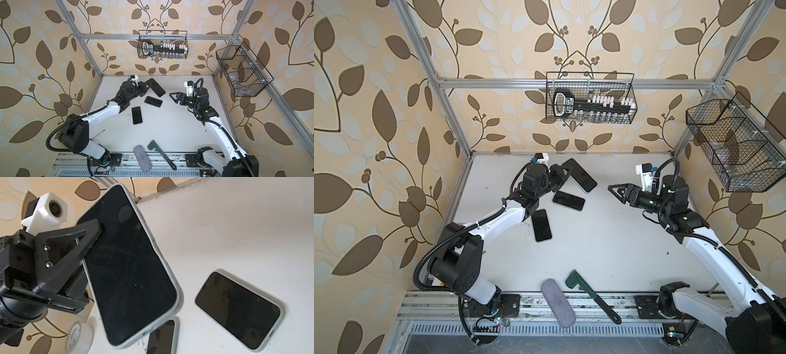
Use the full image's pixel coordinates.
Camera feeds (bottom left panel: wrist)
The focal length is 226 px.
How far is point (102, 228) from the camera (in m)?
0.23
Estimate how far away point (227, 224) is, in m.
0.47
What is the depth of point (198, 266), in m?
0.48
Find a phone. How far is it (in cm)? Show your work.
Location: (239, 311)
Opposite edges: (204, 283), (273, 331)
Size in the image = sqrt((273 - 204)^2 + (331 - 283)^2) = 84 px
True size ≈ 14.5 cm
Depth = focal length * true size / size in the image = 226 * 14.5 / 84 = 39.0 cm
